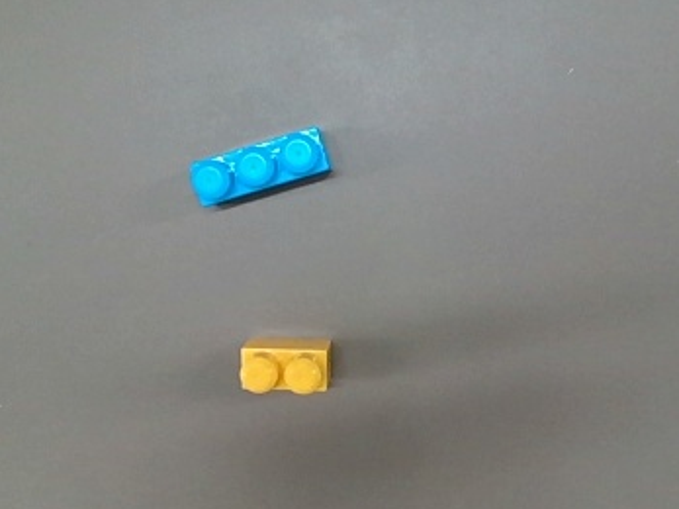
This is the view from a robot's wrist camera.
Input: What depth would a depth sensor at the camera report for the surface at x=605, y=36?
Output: 54.7 centimeters
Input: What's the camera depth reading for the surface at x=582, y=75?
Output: 55.1 centimeters
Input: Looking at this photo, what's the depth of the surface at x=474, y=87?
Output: 55.6 centimeters
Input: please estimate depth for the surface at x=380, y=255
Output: 57.3 centimeters
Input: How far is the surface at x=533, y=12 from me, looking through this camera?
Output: 54.8 centimeters
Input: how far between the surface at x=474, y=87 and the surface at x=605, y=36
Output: 10.1 centimeters
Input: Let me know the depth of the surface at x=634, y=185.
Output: 55.7 centimeters
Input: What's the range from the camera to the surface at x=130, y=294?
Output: 58.6 centimeters
